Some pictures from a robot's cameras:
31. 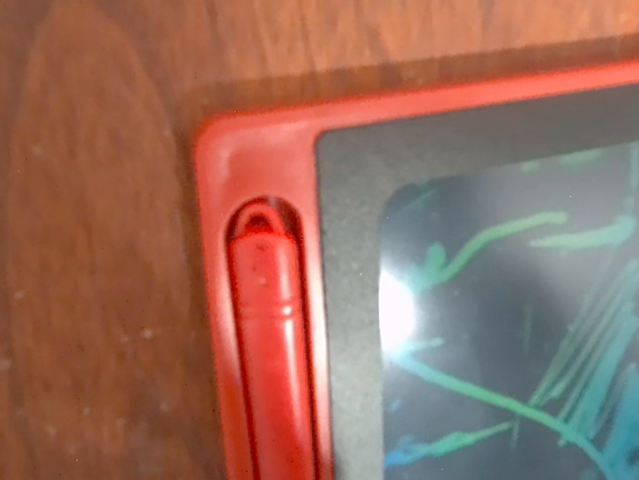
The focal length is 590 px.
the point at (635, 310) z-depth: 10.3 centimetres
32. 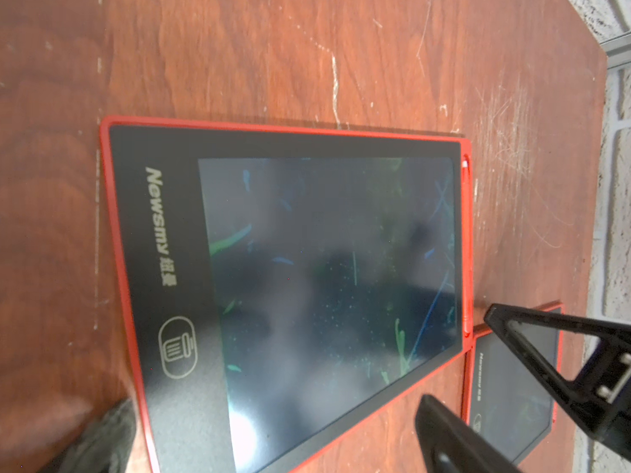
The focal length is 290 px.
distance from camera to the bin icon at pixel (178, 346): 9.3 centimetres
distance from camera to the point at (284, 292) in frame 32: 12.1 centimetres
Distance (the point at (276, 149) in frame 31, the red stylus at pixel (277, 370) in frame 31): 2.9 centimetres
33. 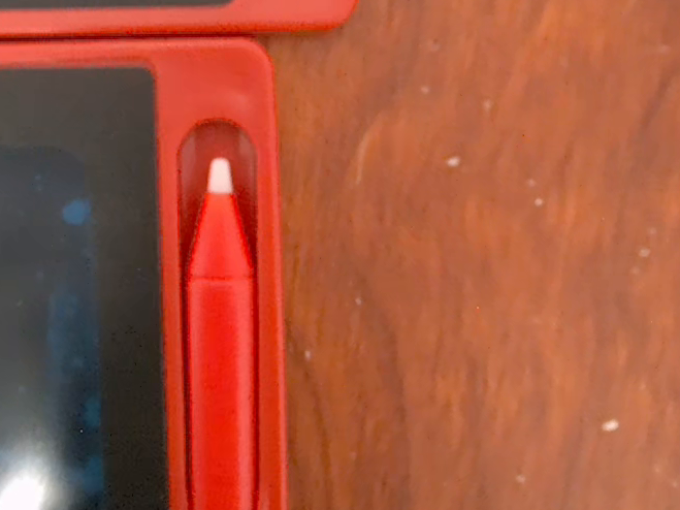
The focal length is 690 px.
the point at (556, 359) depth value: 10.2 centimetres
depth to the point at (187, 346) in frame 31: 8.6 centimetres
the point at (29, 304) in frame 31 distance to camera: 7.8 centimetres
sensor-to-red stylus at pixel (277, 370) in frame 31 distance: 8.4 centimetres
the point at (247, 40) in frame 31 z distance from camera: 7.1 centimetres
